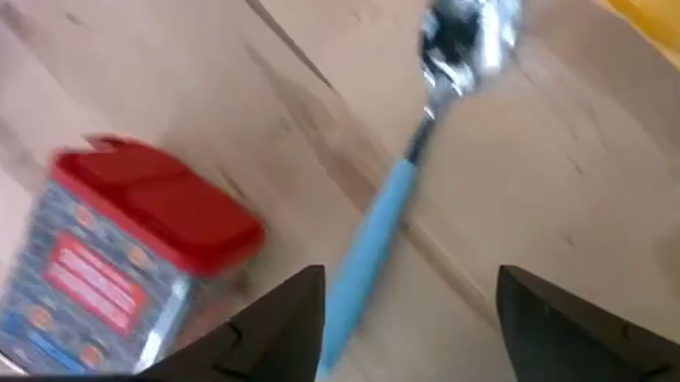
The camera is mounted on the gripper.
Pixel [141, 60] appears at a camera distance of 18.2 cm.
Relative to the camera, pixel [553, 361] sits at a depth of 7.6 cm.
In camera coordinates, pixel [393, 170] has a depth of 15.8 cm.
